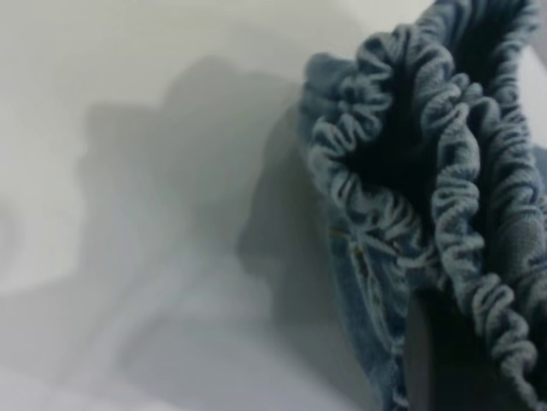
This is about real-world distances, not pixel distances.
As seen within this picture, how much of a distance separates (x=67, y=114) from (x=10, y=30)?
0.109 feet

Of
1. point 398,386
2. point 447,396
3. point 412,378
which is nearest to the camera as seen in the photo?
point 447,396

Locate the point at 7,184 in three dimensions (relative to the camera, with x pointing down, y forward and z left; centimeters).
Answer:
(-0.9, 17.9, 9.2)

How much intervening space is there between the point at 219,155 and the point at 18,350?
10.9 cm

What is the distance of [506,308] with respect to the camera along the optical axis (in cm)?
11.5

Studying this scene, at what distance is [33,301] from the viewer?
0.181 metres

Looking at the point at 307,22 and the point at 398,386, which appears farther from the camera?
the point at 307,22

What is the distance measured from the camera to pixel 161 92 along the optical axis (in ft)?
0.715

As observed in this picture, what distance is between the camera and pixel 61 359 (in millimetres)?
185

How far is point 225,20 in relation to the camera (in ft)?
0.794

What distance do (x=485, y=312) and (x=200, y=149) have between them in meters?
0.144

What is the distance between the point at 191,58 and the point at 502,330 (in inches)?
6.73

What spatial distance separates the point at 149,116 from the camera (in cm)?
21.3

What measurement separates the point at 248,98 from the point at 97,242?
9.7 centimetres

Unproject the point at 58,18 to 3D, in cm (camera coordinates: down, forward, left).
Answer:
(-7.1, 19.5, 8.1)

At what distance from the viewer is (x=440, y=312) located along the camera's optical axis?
0.115m

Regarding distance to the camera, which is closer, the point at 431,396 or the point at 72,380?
the point at 431,396

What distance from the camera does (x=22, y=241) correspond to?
181 mm

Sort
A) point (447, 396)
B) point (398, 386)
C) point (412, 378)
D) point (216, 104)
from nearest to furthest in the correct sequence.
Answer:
point (447, 396) → point (412, 378) → point (398, 386) → point (216, 104)

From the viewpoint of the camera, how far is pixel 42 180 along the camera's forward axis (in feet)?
0.611

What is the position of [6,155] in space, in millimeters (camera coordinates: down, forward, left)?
(-19, 180, 93)

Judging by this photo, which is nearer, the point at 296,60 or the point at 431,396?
the point at 431,396
